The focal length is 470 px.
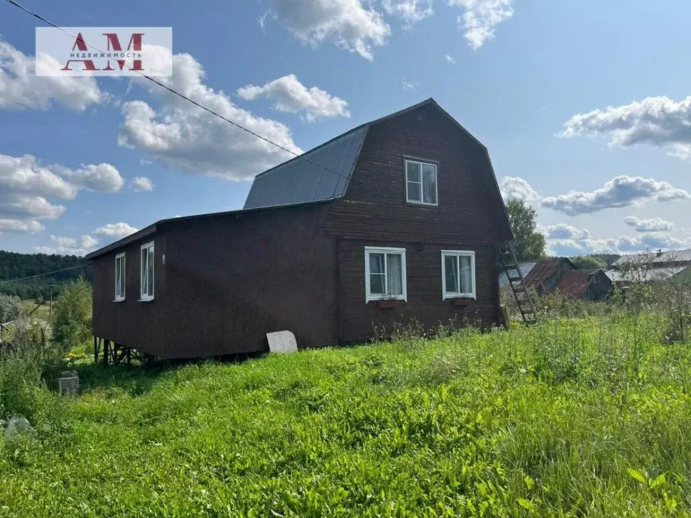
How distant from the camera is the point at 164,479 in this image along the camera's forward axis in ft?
13.8

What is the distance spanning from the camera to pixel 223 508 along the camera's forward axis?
11.5 feet

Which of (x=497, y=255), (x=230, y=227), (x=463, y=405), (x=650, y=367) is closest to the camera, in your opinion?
(x=463, y=405)

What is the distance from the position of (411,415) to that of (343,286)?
7.56m

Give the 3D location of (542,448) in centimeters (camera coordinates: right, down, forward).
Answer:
(149, 143, 354)

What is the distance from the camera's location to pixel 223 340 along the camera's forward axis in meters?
10.4

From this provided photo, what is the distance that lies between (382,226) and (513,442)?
960 centimetres

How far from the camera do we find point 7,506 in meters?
3.95

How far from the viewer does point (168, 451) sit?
492 centimetres

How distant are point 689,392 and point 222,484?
15.1 ft

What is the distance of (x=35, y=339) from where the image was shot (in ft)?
59.6

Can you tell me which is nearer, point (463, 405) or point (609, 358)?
point (463, 405)

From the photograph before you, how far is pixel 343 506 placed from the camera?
3.32 m

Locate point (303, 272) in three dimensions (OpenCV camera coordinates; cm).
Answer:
(-104, 35, 1171)

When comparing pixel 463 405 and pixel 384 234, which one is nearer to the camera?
pixel 463 405

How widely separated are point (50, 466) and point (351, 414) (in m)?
3.19

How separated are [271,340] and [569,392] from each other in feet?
23.8

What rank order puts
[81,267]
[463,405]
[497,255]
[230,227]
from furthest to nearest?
[81,267] > [497,255] > [230,227] > [463,405]

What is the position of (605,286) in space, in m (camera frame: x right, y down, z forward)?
(20.25, 2.18, 36.50)

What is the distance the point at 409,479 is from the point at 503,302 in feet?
58.9

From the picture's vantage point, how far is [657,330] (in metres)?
8.70

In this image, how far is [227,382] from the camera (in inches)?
294

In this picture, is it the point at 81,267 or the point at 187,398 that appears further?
the point at 81,267
